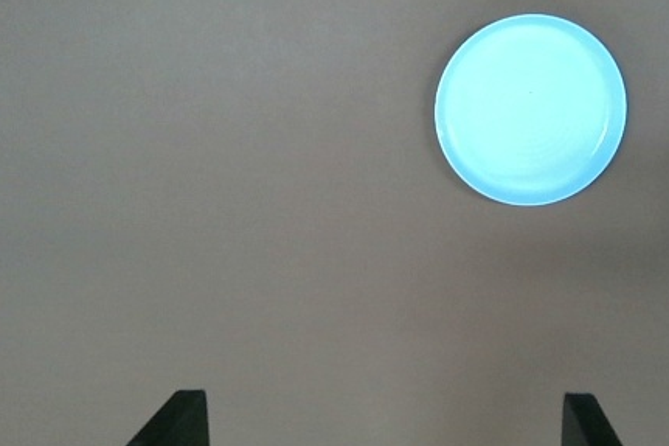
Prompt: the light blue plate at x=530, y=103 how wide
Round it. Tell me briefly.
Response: Edge to edge, the light blue plate at x=530, y=103 spans 19 cm.

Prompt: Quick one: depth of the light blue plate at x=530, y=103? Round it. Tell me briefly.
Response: The distance between the lens and the light blue plate at x=530, y=103 is 59 cm.

